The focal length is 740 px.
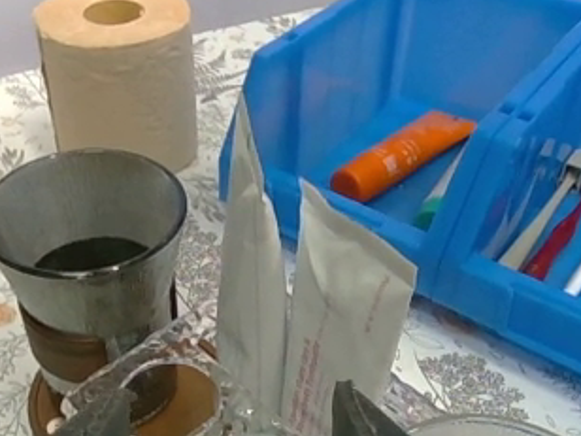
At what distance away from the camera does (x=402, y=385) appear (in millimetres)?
404

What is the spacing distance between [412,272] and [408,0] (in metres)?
0.426

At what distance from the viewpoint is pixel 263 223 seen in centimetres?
21.6

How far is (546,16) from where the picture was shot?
1.781 ft

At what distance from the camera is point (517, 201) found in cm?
46.3

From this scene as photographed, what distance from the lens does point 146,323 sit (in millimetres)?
298

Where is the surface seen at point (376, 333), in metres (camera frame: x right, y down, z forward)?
(0.024, 0.033, 0.211)

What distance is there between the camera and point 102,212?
337mm

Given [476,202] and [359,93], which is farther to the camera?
[359,93]

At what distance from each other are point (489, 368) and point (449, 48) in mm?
278

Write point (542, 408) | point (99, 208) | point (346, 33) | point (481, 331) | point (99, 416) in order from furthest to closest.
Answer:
point (346, 33) → point (481, 331) → point (542, 408) → point (99, 208) → point (99, 416)

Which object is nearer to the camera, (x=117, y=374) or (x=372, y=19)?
(x=117, y=374)

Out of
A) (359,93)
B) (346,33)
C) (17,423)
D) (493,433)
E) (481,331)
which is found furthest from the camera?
(359,93)

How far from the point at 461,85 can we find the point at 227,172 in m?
0.228

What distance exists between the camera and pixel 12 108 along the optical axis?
2.013ft

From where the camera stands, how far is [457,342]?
431 millimetres

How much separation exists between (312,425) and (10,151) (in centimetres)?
41.0

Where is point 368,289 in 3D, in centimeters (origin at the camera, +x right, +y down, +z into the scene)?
(2.2, 2.0, 20.7)

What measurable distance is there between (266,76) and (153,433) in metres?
0.227

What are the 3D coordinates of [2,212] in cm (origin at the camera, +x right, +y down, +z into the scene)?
(-11.8, -0.2, 30.0)

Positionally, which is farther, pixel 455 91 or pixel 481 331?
pixel 455 91

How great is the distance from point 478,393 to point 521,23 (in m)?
0.283

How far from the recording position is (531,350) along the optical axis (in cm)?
39.9
